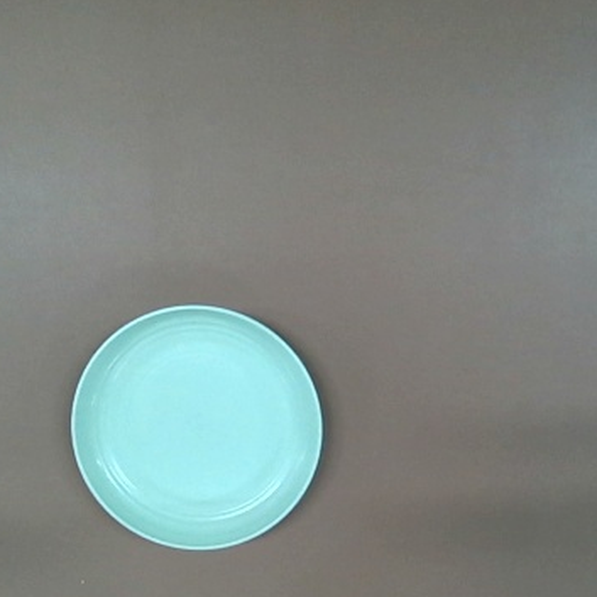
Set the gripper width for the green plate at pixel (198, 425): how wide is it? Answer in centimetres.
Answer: That'd be about 19.9 centimetres.
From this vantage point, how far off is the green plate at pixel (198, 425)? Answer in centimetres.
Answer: It's 53.5 centimetres away.
